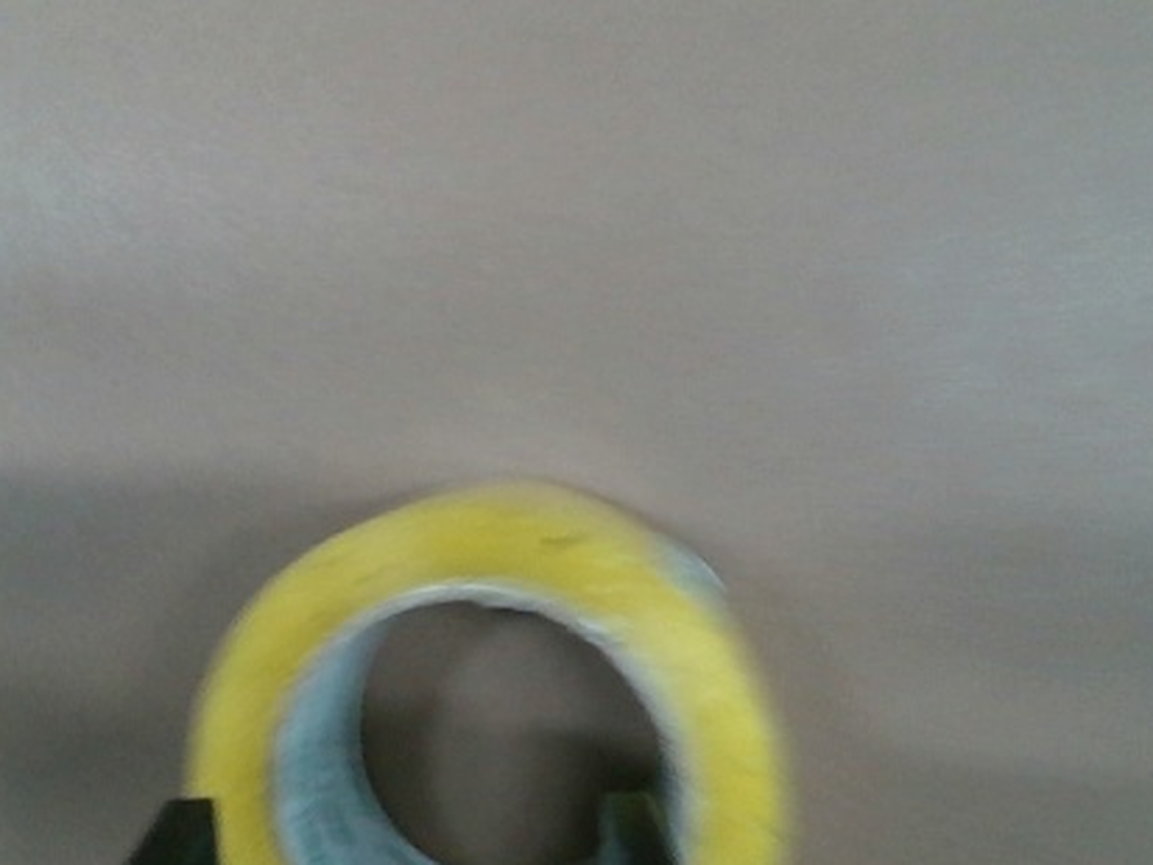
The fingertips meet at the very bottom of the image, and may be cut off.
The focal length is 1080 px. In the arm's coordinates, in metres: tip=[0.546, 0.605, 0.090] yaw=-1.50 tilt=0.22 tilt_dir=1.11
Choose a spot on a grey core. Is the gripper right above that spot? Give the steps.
Grey core: at (422, 846)
Going straight down, the gripper lands at: (488, 728)
Gap right in the picture ≈ -0.014 m
Gap up in the picture ≈ -0.027 m
Picture right, in the arm's axes = (cos(yaw), sin(yaw)) = (cos(-1.50), sin(-1.50)) = (0.071, -0.997)
Picture up, in the arm's axes = (-sin(yaw), cos(yaw)) = (0.997, 0.071)
Move = gap right × picture right + gap up × picture up = -0.014 × (0.071, -0.997) + (-0.027) × (0.997, 0.071) = (-0.028, 0.012) m
Goal = tip + move = (0.546, 0.605) + (-0.028, 0.012) = (0.518, 0.617) m
Length of the move = √((-0.028)² + 0.012²) = 0.030 m
Lined up (within 0.02 m)? 0.030 ≥ 0.02, so no
